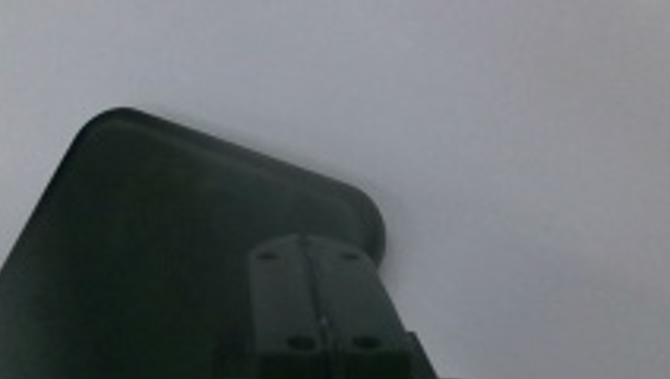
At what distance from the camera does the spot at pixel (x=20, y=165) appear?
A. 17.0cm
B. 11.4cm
A

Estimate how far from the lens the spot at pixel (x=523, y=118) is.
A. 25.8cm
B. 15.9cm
B

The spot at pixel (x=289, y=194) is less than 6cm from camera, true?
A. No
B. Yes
A

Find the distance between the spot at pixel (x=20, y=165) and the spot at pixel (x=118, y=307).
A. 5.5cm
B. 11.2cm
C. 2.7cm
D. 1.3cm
A

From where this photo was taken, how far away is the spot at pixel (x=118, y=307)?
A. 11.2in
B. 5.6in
B

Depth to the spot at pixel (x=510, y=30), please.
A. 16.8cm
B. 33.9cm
A

